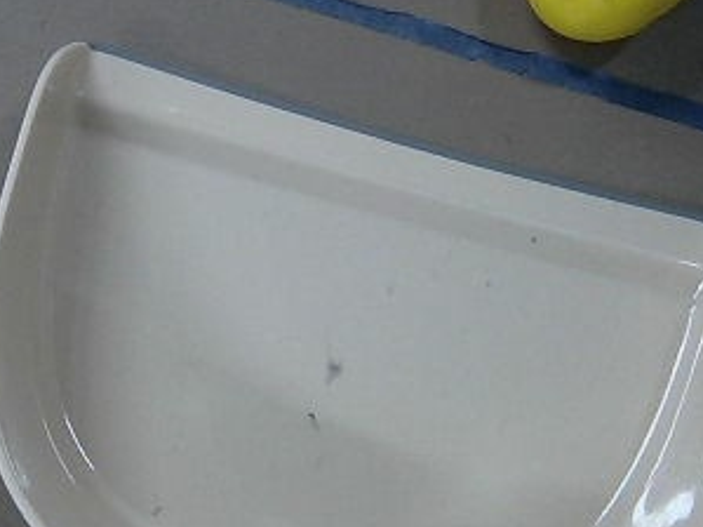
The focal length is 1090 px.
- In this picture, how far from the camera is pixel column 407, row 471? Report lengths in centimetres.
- Close to 34.8 centimetres.
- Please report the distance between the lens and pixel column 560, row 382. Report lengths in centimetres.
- Maybe 36.1 centimetres.
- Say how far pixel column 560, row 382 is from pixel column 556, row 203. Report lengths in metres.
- Looks like 0.060 metres.
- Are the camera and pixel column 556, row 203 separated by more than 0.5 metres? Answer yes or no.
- No
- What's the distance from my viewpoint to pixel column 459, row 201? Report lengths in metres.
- About 0.368 metres.
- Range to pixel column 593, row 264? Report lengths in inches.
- Approximately 14.6 inches.
